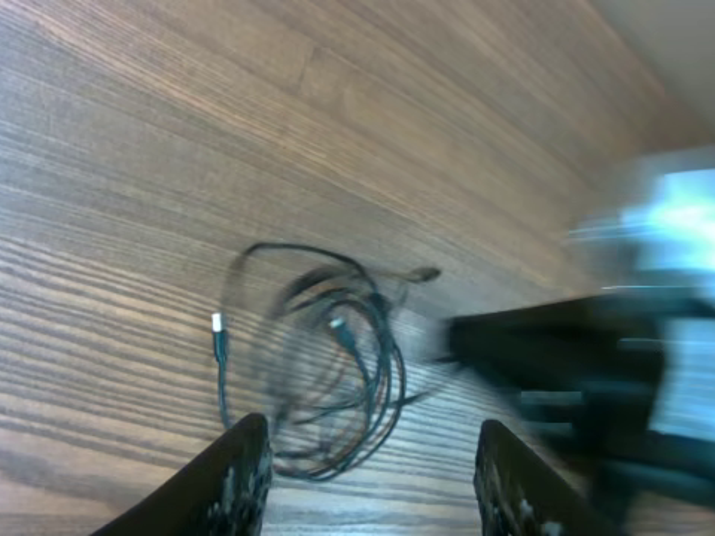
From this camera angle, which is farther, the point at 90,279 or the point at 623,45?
the point at 623,45

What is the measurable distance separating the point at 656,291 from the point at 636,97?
65.3 cm

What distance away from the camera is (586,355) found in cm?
17.9

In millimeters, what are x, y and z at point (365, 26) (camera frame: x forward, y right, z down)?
(424, 7, -213)

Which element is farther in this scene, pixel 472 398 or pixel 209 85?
pixel 472 398

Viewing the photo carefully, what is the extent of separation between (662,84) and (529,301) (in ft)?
1.48

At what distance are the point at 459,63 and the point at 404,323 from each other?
268mm

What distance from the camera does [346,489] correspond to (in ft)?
1.31

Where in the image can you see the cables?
[335, 374]

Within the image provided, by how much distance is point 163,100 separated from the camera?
33.4cm

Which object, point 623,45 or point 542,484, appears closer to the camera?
point 542,484

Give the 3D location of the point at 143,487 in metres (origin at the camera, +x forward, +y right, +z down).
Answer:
(0.321, -0.140, 0.144)

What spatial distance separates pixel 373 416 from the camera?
1.366 feet

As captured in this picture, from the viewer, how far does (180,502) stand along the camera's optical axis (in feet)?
0.20

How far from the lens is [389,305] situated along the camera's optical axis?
16.88 inches

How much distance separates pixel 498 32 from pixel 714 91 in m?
0.44

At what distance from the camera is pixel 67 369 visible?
0.985ft

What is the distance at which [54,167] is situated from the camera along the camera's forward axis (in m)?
0.30
